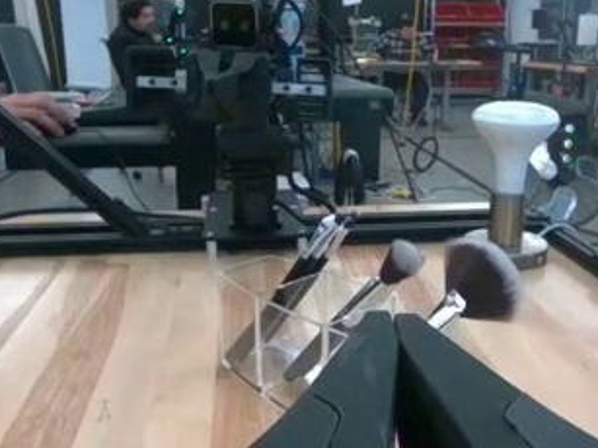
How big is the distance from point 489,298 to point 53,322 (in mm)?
394

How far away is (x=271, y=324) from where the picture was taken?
47.3 cm

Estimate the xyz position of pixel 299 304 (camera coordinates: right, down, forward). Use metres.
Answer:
(0.001, 0.063, 0.498)

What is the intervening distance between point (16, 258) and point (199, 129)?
0.537 metres

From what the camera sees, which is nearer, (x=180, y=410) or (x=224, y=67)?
(x=180, y=410)

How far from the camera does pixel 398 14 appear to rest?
4.323 meters

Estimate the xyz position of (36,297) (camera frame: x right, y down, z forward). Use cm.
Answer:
(-25.5, 7.1, 62.7)

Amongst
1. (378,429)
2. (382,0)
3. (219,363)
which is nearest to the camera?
(378,429)

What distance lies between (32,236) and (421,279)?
45.3 cm

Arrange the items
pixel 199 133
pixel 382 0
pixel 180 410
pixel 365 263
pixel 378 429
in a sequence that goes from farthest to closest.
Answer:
1. pixel 382 0
2. pixel 199 133
3. pixel 365 263
4. pixel 180 410
5. pixel 378 429

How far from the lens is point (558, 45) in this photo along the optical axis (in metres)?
4.327

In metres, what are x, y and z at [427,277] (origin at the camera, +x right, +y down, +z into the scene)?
(0.137, 0.057, 0.668)

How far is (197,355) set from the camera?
517 millimetres

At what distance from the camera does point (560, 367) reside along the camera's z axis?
19.15 inches

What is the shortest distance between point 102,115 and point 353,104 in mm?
495

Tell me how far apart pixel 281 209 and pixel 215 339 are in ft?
0.959

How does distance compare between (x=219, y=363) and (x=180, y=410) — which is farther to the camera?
(x=219, y=363)

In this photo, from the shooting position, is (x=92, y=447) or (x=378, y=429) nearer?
(x=378, y=429)

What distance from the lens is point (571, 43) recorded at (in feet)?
14.165

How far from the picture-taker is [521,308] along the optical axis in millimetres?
589

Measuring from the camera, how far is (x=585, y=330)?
548 millimetres

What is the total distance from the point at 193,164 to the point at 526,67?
371.8 centimetres

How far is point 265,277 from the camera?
26.31 inches
